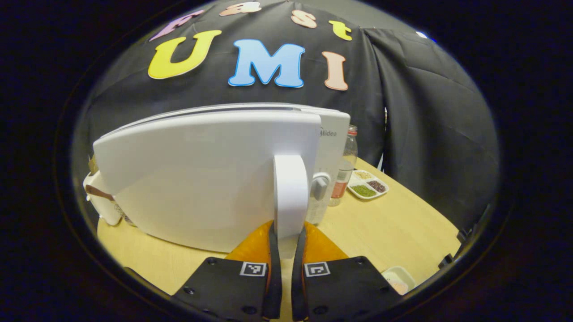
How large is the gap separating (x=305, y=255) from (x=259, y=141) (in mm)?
98

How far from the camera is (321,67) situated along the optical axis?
0.598 metres

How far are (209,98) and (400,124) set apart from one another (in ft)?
3.569

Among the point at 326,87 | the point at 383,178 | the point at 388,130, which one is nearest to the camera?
the point at 383,178

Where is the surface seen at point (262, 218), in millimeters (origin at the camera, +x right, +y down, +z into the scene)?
(-25, 62, 137)

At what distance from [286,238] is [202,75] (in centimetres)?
70.0

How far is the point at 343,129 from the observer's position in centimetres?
17.7

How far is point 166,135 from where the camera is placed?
0.084 meters

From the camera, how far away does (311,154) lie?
0.373 feet

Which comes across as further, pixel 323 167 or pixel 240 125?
pixel 323 167

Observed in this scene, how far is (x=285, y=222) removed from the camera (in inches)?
3.85

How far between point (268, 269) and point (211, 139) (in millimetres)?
105

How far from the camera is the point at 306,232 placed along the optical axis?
11.0 cm

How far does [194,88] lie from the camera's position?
43.1 centimetres

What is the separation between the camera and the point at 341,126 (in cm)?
17.4

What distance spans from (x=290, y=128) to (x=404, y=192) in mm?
563

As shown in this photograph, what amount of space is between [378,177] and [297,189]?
54.7 centimetres

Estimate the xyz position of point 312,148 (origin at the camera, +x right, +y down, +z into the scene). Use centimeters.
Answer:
(2.0, -1.5, 11.1)

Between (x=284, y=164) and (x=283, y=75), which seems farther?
(x=283, y=75)

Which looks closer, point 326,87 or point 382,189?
point 382,189

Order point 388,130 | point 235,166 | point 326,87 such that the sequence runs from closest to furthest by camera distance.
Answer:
point 235,166 < point 326,87 < point 388,130

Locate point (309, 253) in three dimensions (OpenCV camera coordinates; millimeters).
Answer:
(15, 70, 81)

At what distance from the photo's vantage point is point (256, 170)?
112 mm
